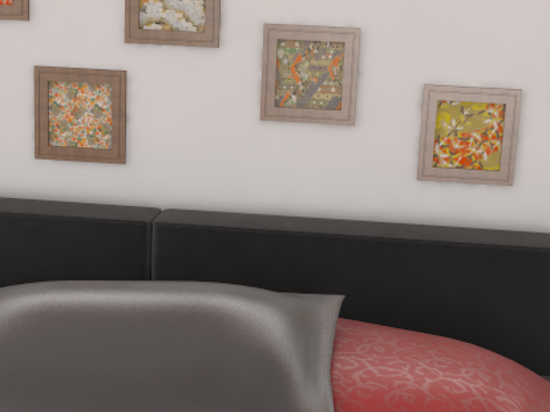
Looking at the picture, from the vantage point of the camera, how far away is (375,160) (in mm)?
2510

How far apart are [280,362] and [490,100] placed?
86cm

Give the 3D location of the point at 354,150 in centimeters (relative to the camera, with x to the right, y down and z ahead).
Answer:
(17, -12, 251)

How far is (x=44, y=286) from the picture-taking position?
1.99 meters

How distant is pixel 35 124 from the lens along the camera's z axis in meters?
2.57

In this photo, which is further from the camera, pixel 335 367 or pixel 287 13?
pixel 287 13

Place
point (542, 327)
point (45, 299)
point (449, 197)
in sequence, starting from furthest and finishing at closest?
point (449, 197) → point (542, 327) → point (45, 299)

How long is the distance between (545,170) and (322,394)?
33.6 inches

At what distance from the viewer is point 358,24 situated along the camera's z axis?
96.9 inches

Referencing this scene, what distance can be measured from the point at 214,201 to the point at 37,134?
1.34ft

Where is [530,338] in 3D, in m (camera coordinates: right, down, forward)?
(0.51, 0.27, 2.36)

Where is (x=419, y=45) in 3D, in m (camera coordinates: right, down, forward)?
(0.30, -0.33, 2.46)

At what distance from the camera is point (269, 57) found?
2.48 meters

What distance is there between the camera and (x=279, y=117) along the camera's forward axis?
8.22ft

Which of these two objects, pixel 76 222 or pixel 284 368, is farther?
pixel 76 222

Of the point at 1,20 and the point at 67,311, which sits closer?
the point at 67,311

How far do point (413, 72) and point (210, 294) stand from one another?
0.77 metres

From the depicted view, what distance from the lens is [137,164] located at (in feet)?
8.42

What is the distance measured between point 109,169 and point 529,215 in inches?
35.7

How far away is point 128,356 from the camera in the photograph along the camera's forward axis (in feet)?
6.06

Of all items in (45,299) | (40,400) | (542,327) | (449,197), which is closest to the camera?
(40,400)

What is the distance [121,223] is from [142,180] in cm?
20

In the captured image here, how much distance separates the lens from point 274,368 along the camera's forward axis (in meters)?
1.85
